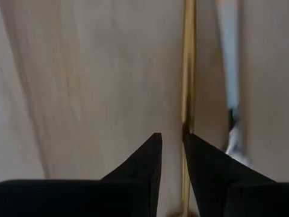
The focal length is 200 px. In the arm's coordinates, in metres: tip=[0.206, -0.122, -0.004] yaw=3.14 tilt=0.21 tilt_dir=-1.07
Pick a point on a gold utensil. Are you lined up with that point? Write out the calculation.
Gold utensil: at (188, 71)
Where the gripper would land: (176, 141)
Gap right in the picture: about 0.007 m
Gap up in the picture: about 0.040 m
Picture right, in the arm's axes = (cos(yaw), sin(yaw)) = (cos(3.14), sin(3.14)) = (-1.000, 0.002)
Picture up, in the arm's axes = (-sin(yaw), cos(yaw)) = (-0.002, -1.000)
Move = gap right * picture right + gap up * picture up = 0.007 * (-1.000, 0.002) + 0.040 * (-0.002, -1.000) = (-0.007, -0.040) m
Target = tip + move = (0.206, -0.122) + (-0.007, -0.040) = (0.199, -0.162) m
Length of the move = sqrt((-0.007)^2 + (-0.040)^2) = 0.041 m
Lined up (within 0.02 m)? 0.041 >= 0.02, so no
